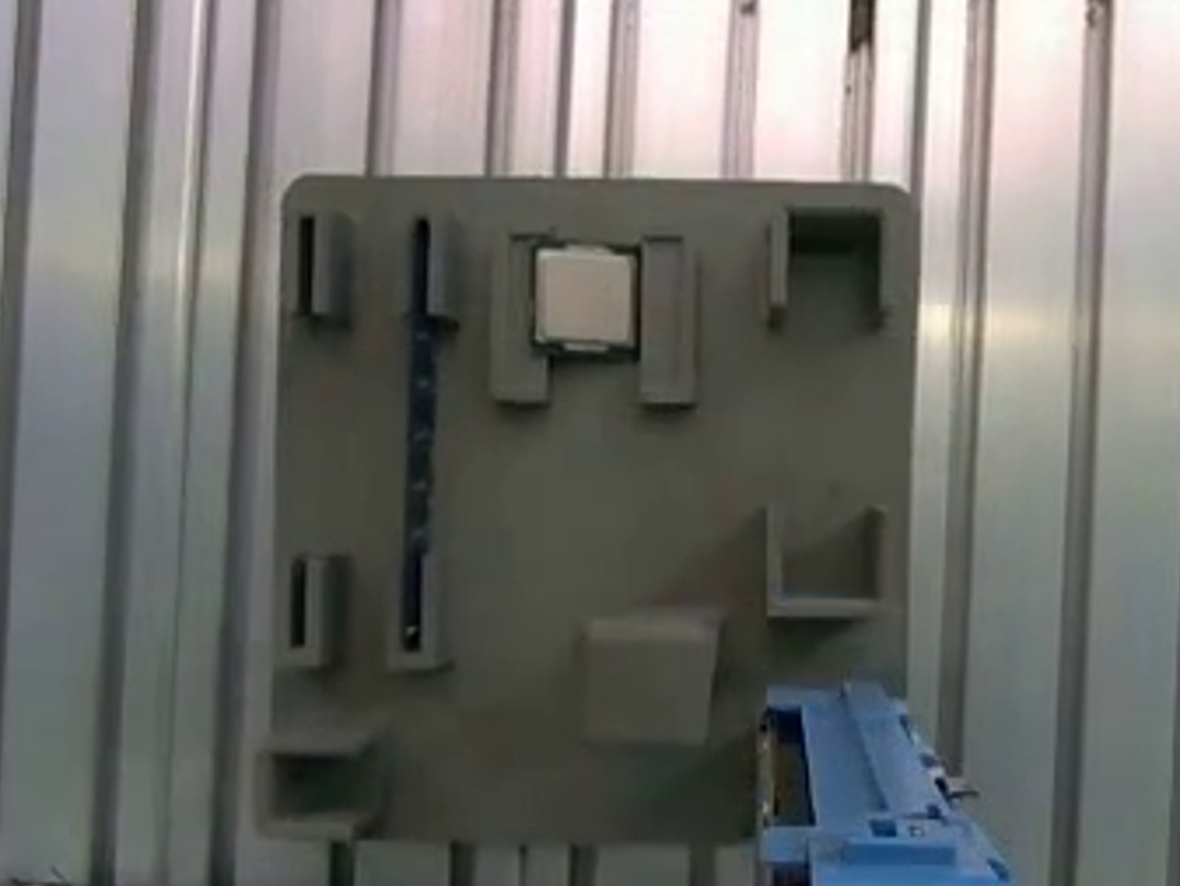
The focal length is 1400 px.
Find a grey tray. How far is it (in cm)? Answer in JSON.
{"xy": [593, 513], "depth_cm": 45.4}
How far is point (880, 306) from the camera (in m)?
0.449
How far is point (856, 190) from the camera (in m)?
0.457
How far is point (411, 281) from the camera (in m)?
0.432
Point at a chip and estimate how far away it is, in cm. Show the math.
Location: (590, 295)
Endpoints: (584, 246), (584, 351)
Size in pixels = 351 - 246 = 105 px
Real size ~ 3.4 cm
Depth = focal length * real size / size in pixels = 1400 * 3.4 / 105 = 45.3 cm
